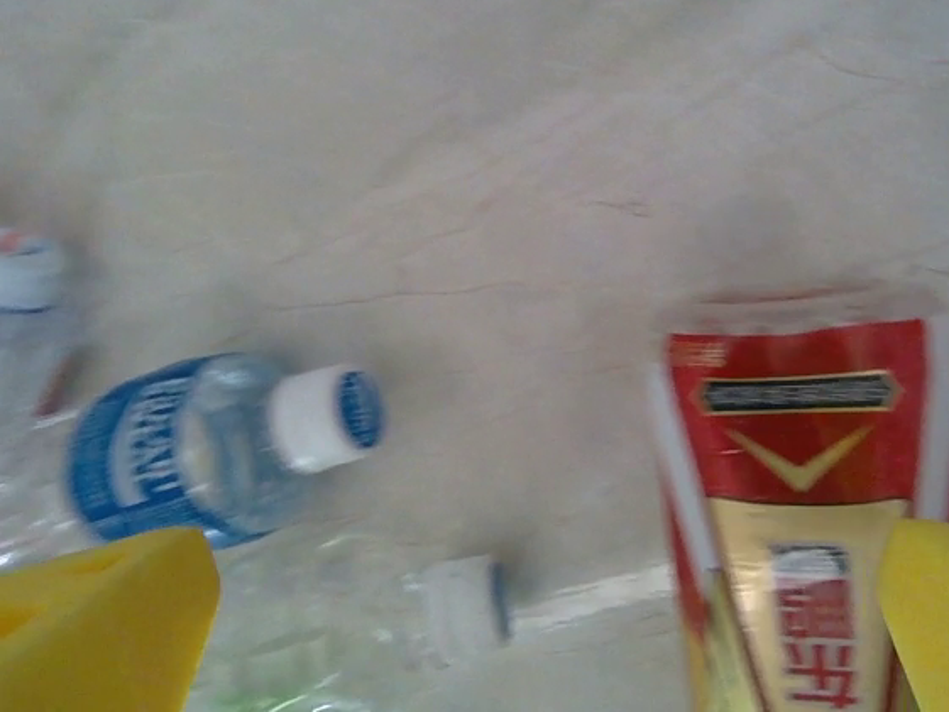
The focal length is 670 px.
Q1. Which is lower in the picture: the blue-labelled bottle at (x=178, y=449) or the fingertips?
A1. the fingertips

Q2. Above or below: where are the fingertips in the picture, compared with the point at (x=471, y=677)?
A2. above

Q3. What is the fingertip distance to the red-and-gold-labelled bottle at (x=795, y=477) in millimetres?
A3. 69

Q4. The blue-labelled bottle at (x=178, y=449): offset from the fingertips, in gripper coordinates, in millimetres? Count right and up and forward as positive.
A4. [-104, -48, 84]

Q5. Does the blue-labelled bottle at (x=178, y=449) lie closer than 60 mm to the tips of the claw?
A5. no

